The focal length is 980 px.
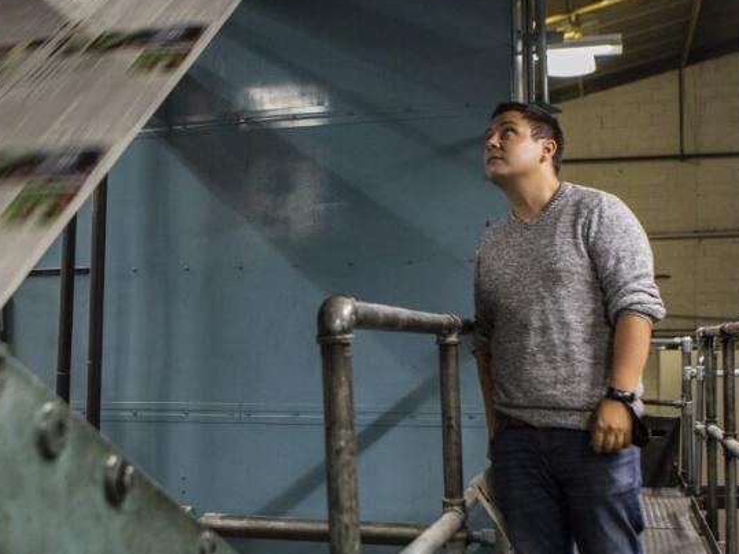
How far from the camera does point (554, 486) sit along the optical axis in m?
2.11

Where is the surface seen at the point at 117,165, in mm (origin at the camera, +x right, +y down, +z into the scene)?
(-890, -396, 3389)

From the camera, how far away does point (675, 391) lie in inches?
395

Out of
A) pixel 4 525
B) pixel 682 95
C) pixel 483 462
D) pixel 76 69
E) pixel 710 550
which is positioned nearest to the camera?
pixel 4 525

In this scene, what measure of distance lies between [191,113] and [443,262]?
1.01m

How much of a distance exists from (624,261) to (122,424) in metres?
1.89

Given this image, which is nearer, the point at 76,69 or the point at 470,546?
the point at 76,69

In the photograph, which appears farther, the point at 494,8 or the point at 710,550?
the point at 710,550

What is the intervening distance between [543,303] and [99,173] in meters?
1.12

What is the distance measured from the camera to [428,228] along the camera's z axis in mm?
3174

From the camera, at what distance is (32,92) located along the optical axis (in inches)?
63.7

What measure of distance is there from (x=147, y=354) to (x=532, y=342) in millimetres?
1626

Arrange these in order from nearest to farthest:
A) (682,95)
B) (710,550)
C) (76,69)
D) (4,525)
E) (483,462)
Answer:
(4,525) → (76,69) → (483,462) → (710,550) → (682,95)

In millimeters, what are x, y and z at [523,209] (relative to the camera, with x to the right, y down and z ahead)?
(326, -145, 2231)

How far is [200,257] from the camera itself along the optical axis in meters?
3.31

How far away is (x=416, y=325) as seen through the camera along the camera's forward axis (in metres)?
1.82

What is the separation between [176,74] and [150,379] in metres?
1.86

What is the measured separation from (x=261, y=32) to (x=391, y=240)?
85 cm

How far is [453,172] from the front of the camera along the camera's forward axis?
318 centimetres

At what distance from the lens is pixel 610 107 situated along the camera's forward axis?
40.6 feet

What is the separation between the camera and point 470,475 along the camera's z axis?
3.04m

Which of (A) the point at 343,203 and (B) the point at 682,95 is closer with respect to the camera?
(A) the point at 343,203

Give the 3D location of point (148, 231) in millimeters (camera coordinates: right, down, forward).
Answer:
(-770, -161, 3353)
